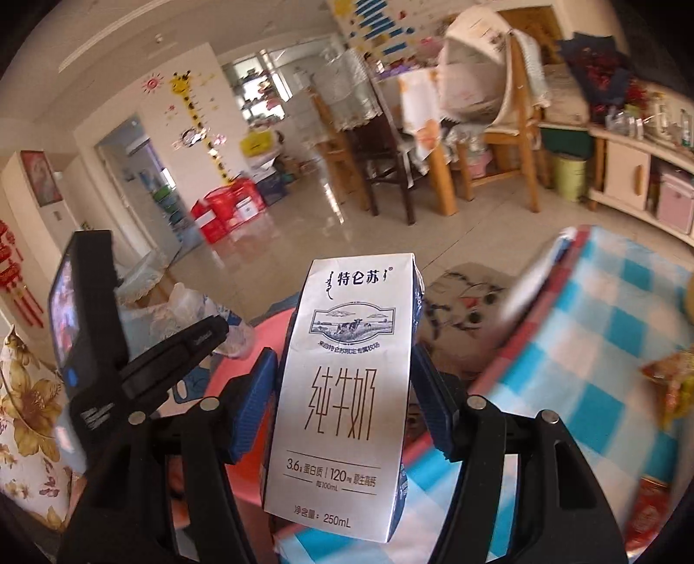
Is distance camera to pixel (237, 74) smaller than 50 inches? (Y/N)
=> N
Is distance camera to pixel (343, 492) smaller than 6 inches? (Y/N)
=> Y
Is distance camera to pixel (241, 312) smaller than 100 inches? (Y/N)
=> Y
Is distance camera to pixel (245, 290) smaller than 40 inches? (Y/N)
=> N
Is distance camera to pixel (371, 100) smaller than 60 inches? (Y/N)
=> Y
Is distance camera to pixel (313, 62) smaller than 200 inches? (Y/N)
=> Y
